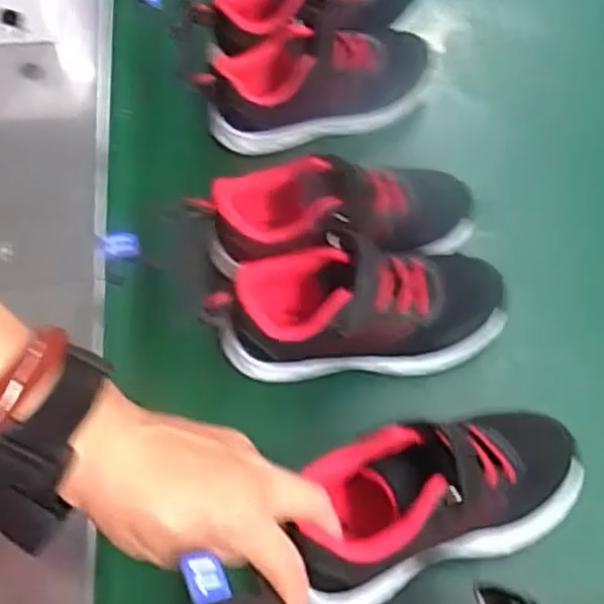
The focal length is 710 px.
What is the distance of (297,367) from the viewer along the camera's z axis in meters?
0.487

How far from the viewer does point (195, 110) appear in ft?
1.902

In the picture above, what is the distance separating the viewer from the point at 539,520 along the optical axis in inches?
16.68

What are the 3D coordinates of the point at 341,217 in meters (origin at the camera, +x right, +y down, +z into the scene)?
(0.027, -0.057, 0.478)

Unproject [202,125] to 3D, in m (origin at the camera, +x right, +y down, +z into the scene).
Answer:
(-0.083, -0.147, 0.589)

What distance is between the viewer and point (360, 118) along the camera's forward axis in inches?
23.06

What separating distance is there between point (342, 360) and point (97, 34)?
1.397ft

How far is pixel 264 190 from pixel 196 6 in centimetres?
18.6

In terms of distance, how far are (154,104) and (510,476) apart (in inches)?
16.29

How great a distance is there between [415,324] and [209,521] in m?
0.217

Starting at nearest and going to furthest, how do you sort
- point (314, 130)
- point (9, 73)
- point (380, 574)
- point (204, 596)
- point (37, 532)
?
point (204, 596), point (37, 532), point (380, 574), point (314, 130), point (9, 73)

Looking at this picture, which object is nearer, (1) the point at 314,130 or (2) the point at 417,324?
(2) the point at 417,324

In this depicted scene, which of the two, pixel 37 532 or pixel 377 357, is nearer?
pixel 37 532

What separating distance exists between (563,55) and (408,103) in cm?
21.6

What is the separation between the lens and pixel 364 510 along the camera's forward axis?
1.372ft

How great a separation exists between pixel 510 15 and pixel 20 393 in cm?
61.6

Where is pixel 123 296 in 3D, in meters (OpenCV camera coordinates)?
(-0.117, -0.004, 0.470)

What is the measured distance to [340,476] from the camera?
408mm

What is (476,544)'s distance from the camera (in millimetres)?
420

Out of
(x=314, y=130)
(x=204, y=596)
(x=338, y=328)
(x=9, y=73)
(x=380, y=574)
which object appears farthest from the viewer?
(x=9, y=73)

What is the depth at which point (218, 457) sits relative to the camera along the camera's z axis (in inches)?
12.93

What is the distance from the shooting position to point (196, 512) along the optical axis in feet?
1.017

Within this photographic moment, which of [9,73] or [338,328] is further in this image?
[9,73]
